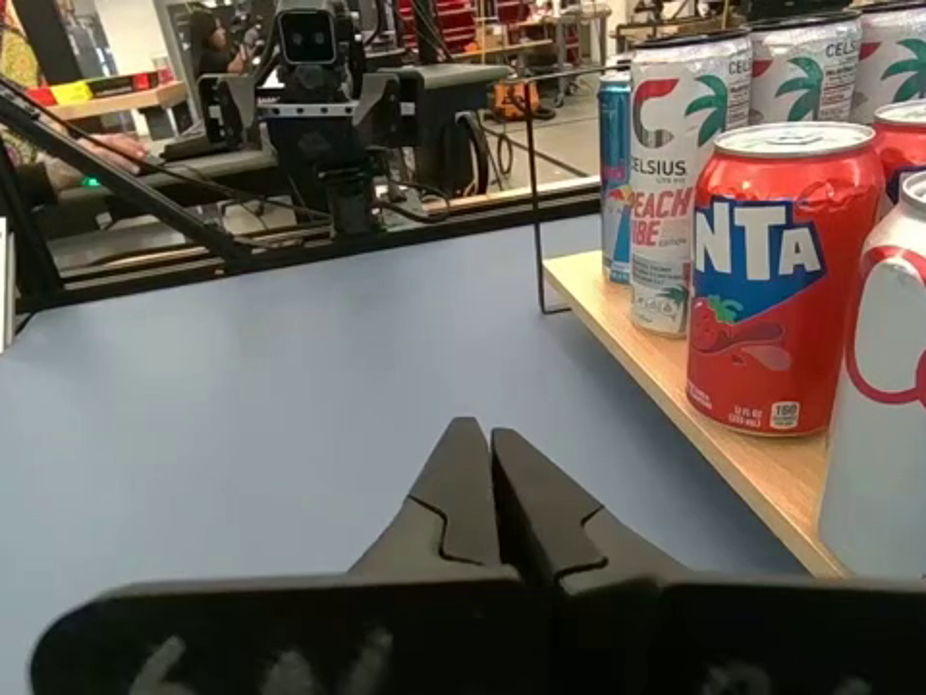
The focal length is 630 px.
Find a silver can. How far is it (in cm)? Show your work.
Position in the image: (807, 47)
Edges: (753, 66), (855, 66)
Size in the image = 855 - 753 = 102 px
Actual size: about 5.1 cm
Depth = focal length * actual size / size in the image = 630 * 5.1 / 102 = 31.5 cm
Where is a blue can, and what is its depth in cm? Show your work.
Position in the image: (614, 83)
Edges: (614, 74), (617, 282)
Size in the image = sqrt((617 - 614)^2 + (282 - 74)^2) = 208 px
Actual size: about 13.0 cm
Depth = focal length * actual size / size in the image = 630 * 13.0 / 208 = 39.4 cm
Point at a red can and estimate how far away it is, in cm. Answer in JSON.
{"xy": [791, 180], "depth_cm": 21.6}
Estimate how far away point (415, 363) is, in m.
0.455
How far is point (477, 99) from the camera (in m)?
1.188
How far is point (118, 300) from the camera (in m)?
0.684
